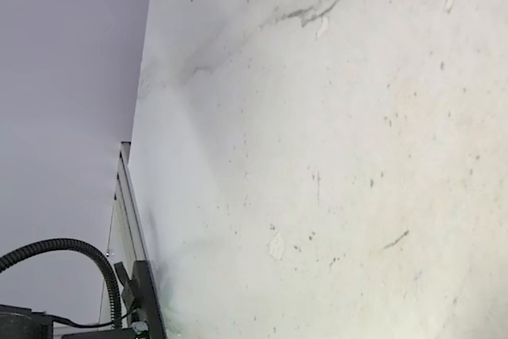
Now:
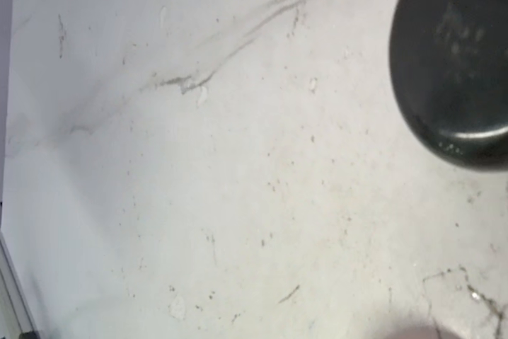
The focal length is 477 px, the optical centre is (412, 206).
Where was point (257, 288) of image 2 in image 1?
[360, 231]
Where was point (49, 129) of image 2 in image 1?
[174, 72]
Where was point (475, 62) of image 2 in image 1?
out of view
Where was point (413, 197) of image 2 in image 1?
out of view
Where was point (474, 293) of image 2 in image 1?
out of view
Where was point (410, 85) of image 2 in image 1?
out of view
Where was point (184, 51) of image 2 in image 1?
out of view
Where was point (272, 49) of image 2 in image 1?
out of view
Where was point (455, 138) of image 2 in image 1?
out of view
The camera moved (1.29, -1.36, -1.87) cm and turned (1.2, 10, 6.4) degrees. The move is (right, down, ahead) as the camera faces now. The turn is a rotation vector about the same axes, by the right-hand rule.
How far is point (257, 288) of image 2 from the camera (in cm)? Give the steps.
Match in image 1: (360, 231)
Lens distortion: small, but non-square pixels can throw off triangulation
Estimated depth ≈ 17.8 cm
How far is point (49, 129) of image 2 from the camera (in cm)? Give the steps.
Match in image 1: (174, 72)
Lens distortion: small, but non-square pixels can throw off triangulation
Estimated depth ≈ 37.2 cm
